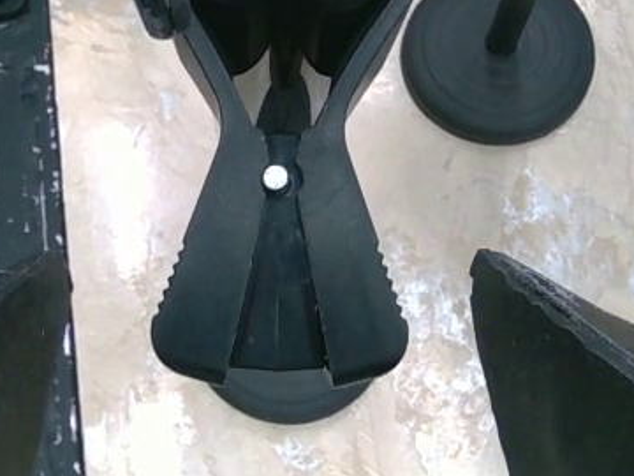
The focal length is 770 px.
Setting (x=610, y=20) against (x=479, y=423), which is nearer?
(x=479, y=423)

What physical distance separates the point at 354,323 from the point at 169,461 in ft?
1.080

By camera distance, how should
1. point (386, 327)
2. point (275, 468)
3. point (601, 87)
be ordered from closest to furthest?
1. point (386, 327)
2. point (275, 468)
3. point (601, 87)

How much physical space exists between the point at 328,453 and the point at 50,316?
298 mm

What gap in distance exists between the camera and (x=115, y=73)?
462 mm

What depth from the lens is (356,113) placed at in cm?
45.0

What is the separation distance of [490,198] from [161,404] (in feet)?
0.706

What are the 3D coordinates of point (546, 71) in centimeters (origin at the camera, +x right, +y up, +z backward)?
(13.0, 9.5, -43.5)

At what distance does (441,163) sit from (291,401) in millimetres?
157

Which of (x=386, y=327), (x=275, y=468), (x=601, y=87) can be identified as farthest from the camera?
(x=601, y=87)

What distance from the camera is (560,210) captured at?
434mm

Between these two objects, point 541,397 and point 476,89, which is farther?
point 476,89

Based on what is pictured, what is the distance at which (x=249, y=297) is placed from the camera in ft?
0.385

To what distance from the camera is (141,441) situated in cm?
41.8

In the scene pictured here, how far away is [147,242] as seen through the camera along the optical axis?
0.440 m

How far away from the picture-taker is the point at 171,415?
16.53 inches

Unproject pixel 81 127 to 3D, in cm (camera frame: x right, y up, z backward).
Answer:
(-14.4, 6.7, -45.5)

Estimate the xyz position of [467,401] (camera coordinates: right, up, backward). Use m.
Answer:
(0.078, -0.085, -0.416)

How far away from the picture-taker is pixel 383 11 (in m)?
0.120

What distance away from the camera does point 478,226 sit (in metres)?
0.434

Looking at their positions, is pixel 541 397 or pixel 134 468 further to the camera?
pixel 134 468

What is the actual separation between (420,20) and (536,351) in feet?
1.180

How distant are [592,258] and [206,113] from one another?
0.234m
